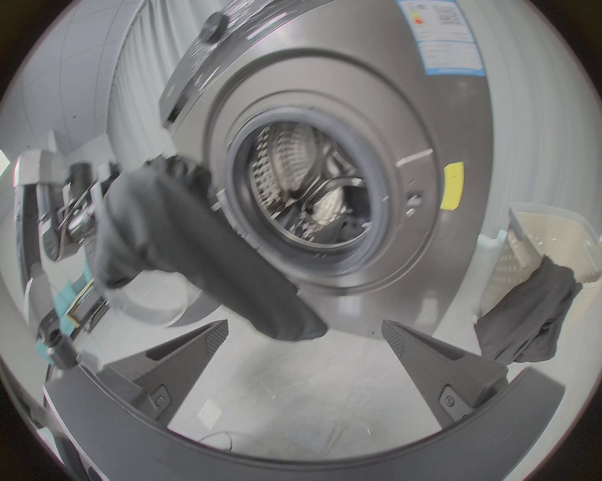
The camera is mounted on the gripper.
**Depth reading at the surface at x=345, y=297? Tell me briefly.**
In this image, the depth of the surface at x=345, y=297 is roughly 358 mm.

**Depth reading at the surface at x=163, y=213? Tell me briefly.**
In this image, the depth of the surface at x=163, y=213 is roughly 137 mm.

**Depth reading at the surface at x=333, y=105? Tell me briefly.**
In this image, the depth of the surface at x=333, y=105 is roughly 158 mm.

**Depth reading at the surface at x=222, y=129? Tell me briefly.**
In this image, the depth of the surface at x=222, y=129 is roughly 245 mm.

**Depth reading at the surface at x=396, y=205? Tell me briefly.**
In this image, the depth of the surface at x=396, y=205 is roughly 194 mm.

